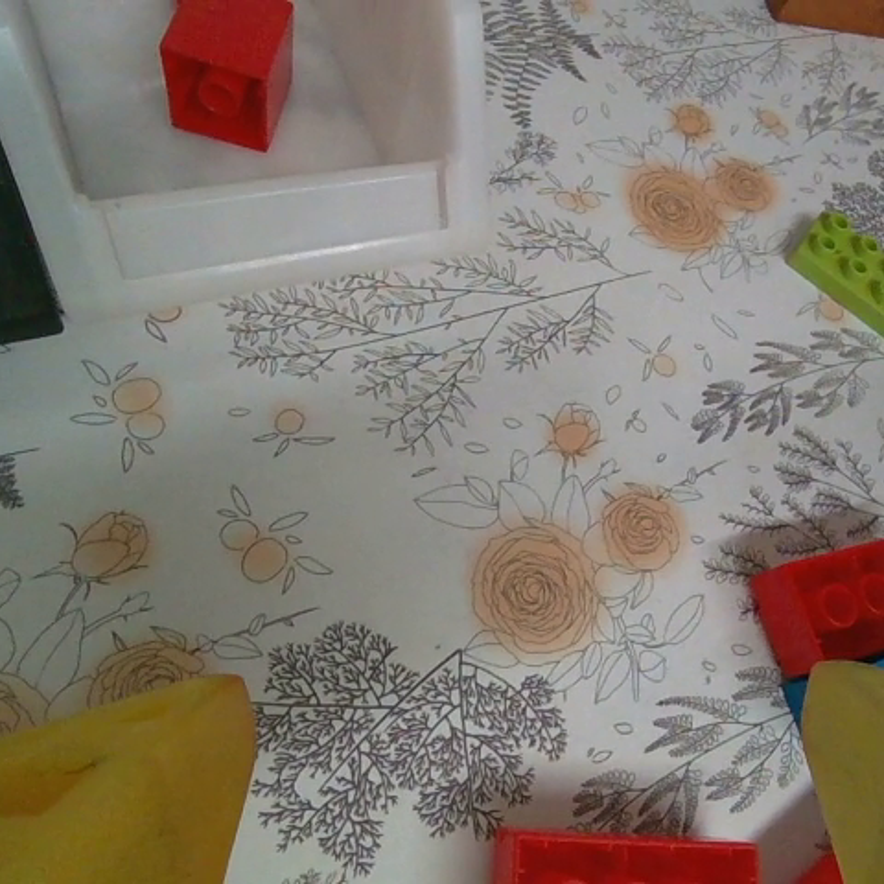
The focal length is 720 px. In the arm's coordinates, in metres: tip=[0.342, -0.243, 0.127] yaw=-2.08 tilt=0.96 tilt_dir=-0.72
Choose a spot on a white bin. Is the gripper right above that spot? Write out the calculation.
White bin: pixel (153, 216)
Where the gripper would land: (409, 758)
Gap right in the picture ≈ -0.079 m
Gap up in the picture ≈ 0.121 m
Picture right, in the arm's axes = (cos(yaw), sin(yaw)) = (cos(-2.08), sin(-2.08)) = (-0.487, -0.873)
Picture up, in the arm's axes = (-sin(yaw), cos(yaw)) = (0.873, -0.487)
Move = gap right × picture right + gap up × picture up = -0.079 × (-0.487, -0.873) + 0.121 × (0.873, -0.487) = (0.144, 0.010) m
Goal = tip + move = (0.342, -0.243) + (0.144, 0.010) = (0.486, -0.233) m
Length of the move = √(0.144² + 0.010²) = 0.144 m
Lined up (within 0.02 m)? 0.144 ≥ 0.02, so no
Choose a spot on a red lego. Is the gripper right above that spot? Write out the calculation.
Red lego: pixel (859, 603)
Where the gripper would land: (409, 758)
Gap right in the picture ≈ 0.132 m
Gap up in the picture ≈ 0.044 m
Picture right, in the arm's axes = (cos(yaw), sin(yaw)) = (cos(-2.08), sin(-2.08)) = (-0.487, -0.873)
Picture up, in the arm's axes = (-sin(yaw), cos(yaw)) = (0.873, -0.487)
Move = gap right × picture right + gap up × picture up = 0.132 × (-0.487, -0.873) + 0.044 × (0.873, -0.487) = (-0.026, -0.137) m
Goal = tip + move = (0.342, -0.243) + (-0.026, -0.137) = (0.316, -0.380) m
Length of the move = √((-0.026)² + (-0.137)²) = 0.139 m
Lined up (within 0.02 m)? 0.139 ≥ 0.02, so no
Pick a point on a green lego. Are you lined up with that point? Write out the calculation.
Green lego: pixel (873, 284)
Where the gripper would land: (409, 758)
Gap right in the picture ≈ 0.179 m
Gap up in the picture ≈ 0.180 m
Picture right, in the arm's axes = (cos(yaw), sin(yaw)) = (cos(-2.08), sin(-2.08)) = (-0.487, -0.873)
Picture up, in the arm's axes = (-sin(yaw), cos(yaw)) = (0.873, -0.487)
Move = gap right × picture right + gap up × picture up = 0.179 × (-0.487, -0.873) + 0.180 × (0.873, -0.487) = (0.070, -0.244) m
Goal = tip + move = (0.342, -0.243) + (0.070, -0.244) = (0.412, -0.487) m
Length of the move = √(0.070² + (-0.244)²) = 0.254 m
Lined up (within 0.02 m)? 0.254 ≥ 0.02, so no
